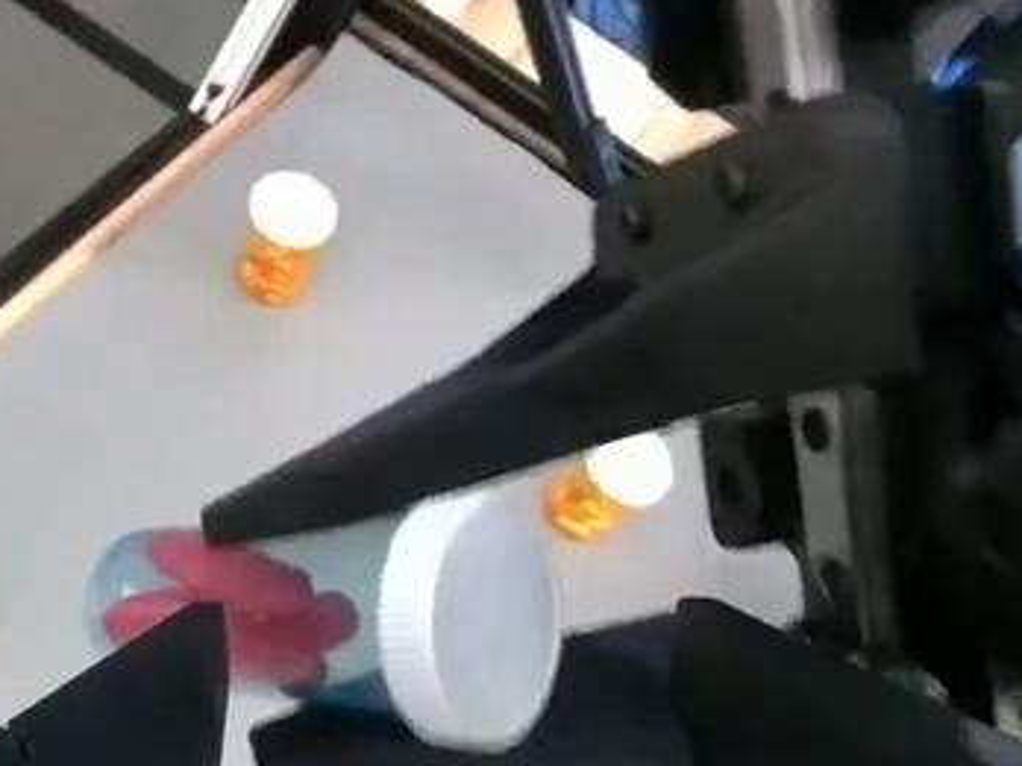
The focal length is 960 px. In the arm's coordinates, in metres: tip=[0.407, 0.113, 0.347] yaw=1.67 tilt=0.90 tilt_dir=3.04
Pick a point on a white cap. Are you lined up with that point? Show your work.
White cap: pixel (468, 617)
Going straight down, the gripper lands at: (469, 653)
Gap right in the image ≈ -0.004 m
Gap up in the image ≈ -0.001 m
Image right, in the arm's axes = (cos(yaw), sin(yaw)) = (cos(1.67), sin(1.67)) = (-0.099, 0.995)
Image up, in the arm's axes = (-sin(yaw), cos(yaw)) = (-0.995, -0.099)
Move = gap right · image right + gap up · image up = -0.004 · (-0.099, 0.995) + (-0.001) · (-0.995, -0.099) = (0.001, -0.004) m
New position = tip + move = (0.407, 0.113) + (0.001, -0.004) = (0.408, 0.109) m
Distance to move = √(0.001² + (-0.004)²) = 0.004 m
Lined up (within 0.02 m)? 0.004 < 0.02, so yes
